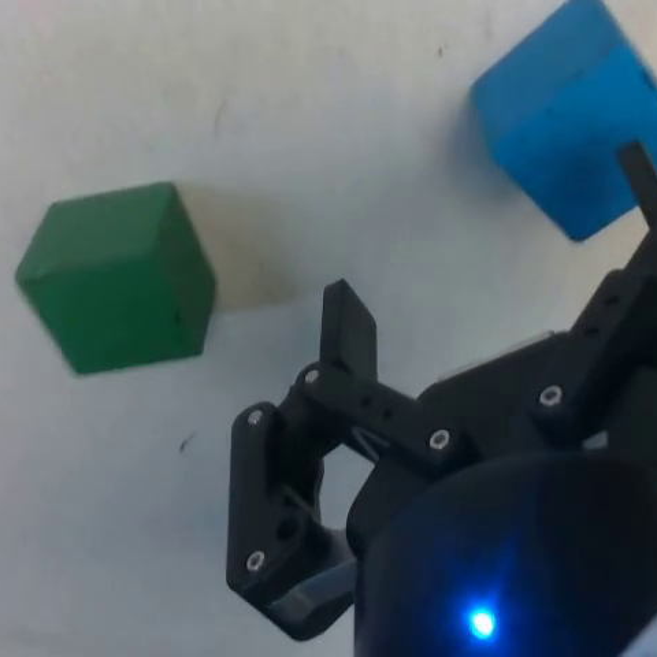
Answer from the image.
| the green block @ (119, 278) vs the blue block @ (586, 115) nearer camera | the blue block |
| spatial distance the green block @ (119, 278) to the blue block @ (586, 115) | 16.0 centimeters |
| required jaw opening for the green block @ (119, 278) | 6.9 centimeters |
